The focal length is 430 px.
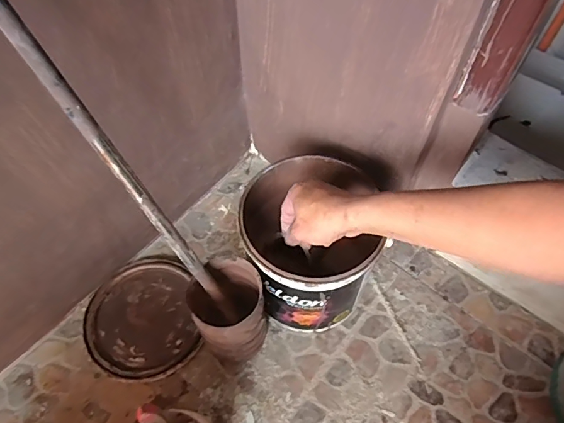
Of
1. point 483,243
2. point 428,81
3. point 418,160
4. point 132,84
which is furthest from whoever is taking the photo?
point 418,160

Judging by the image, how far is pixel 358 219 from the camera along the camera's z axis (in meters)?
0.410

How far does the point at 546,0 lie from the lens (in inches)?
14.91

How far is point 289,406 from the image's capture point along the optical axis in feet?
1.869

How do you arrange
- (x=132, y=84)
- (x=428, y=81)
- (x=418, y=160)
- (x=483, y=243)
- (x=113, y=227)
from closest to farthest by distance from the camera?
1. (x=483, y=243)
2. (x=428, y=81)
3. (x=132, y=84)
4. (x=418, y=160)
5. (x=113, y=227)

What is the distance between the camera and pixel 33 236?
1.699ft

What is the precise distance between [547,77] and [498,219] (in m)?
0.958

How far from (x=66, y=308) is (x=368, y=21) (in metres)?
0.570

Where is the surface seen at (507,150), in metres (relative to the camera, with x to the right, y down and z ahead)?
(0.322, -0.087, 0.616)

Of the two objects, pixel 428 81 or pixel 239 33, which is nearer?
pixel 428 81

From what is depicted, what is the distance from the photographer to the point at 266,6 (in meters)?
0.538

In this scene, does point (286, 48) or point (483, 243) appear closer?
point (483, 243)

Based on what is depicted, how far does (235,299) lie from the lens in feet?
1.803

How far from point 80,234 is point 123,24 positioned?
284mm

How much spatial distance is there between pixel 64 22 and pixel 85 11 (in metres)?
0.026

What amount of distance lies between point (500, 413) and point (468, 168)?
0.329m

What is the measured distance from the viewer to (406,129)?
525 millimetres

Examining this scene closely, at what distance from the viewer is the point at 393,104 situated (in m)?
0.506

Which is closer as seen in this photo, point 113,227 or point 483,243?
point 483,243

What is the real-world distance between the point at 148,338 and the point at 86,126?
35.7 centimetres

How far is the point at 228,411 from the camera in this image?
1.857ft

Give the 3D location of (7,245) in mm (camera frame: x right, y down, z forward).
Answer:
(-312, 38, 491)

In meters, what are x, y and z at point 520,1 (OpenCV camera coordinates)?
(0.214, -0.188, 0.385)
